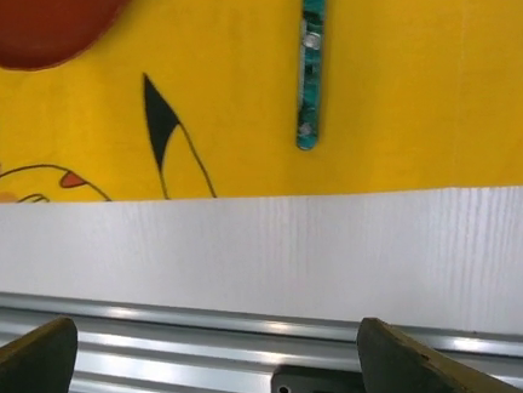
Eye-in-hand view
The yellow cloth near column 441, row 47 lies ahead of the gripper tips, along the gripper axis, by 15 cm.
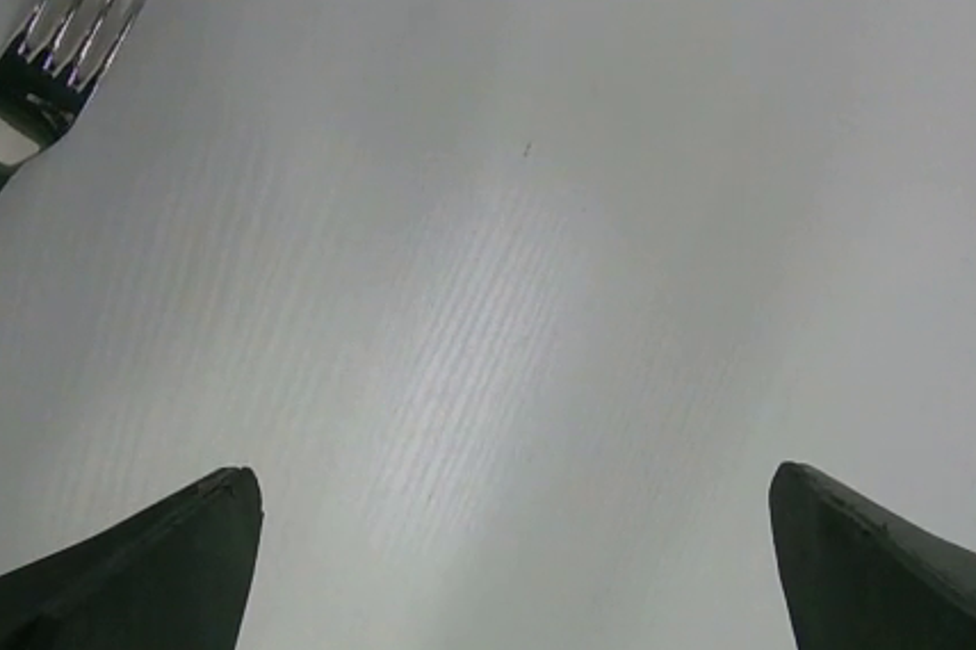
The fork lies ahead of the gripper tips, along the gripper axis, by 14 cm.
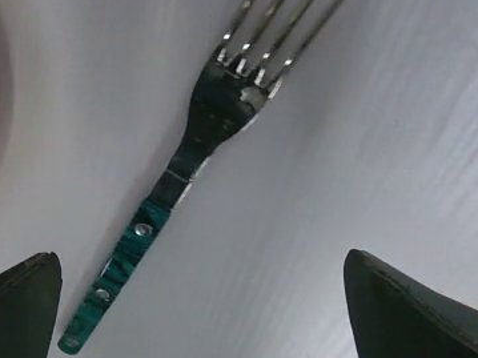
The fork lies ahead of the gripper tips, along the gripper axis, by 5 cm.
